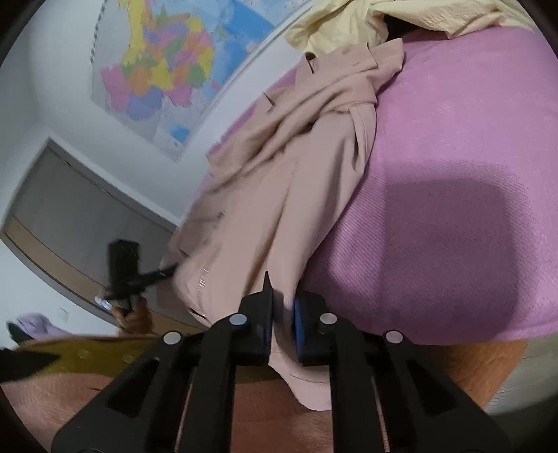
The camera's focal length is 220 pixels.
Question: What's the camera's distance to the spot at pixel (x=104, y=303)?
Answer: The spot at pixel (x=104, y=303) sits 122.9 cm from the camera.

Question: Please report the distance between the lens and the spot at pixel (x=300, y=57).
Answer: The estimated depth of the spot at pixel (x=300, y=57) from the camera is 41.3 cm.

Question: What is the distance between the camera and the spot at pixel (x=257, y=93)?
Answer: In camera coordinates, the spot at pixel (x=257, y=93) has a depth of 54.9 cm.

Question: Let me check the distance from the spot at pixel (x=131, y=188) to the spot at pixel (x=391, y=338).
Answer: The spot at pixel (x=131, y=188) and the spot at pixel (x=391, y=338) are 188.1 cm apart.

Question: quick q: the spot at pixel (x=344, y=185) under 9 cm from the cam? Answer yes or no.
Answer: No.

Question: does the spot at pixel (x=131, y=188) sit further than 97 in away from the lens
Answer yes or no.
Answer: No.

